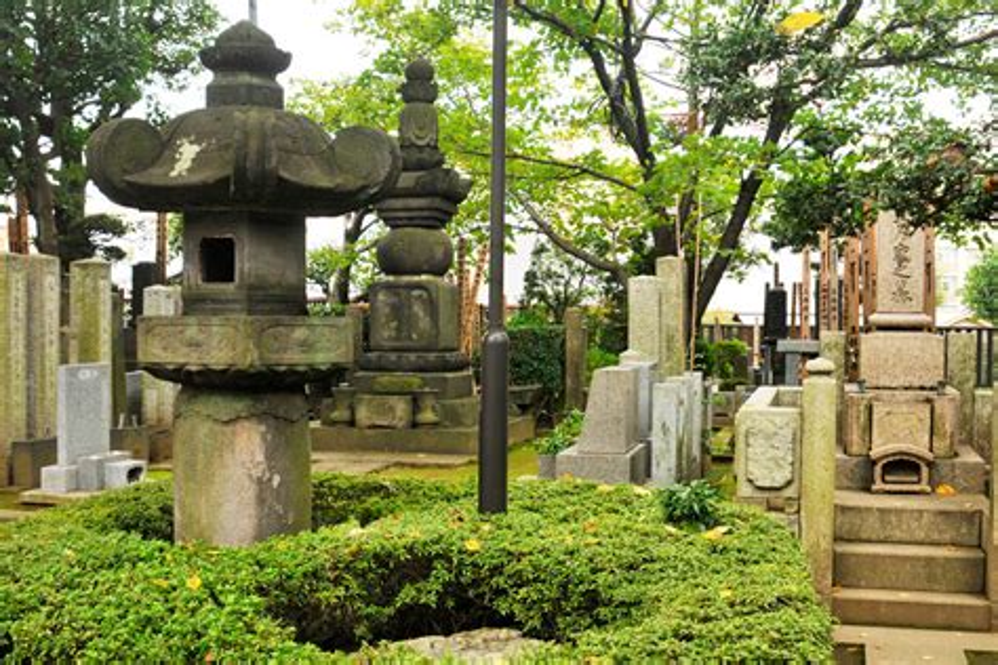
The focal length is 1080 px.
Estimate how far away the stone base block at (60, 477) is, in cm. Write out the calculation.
Edge pixels: (40, 479), (76, 479)
Actual size ≈ 36.7 cm
Apparent size = 76 − 40 = 36 px
Depth = focal length × actual size ÷ apparent size = 1080 × 36.7 ÷ 36 = 1101.0 cm
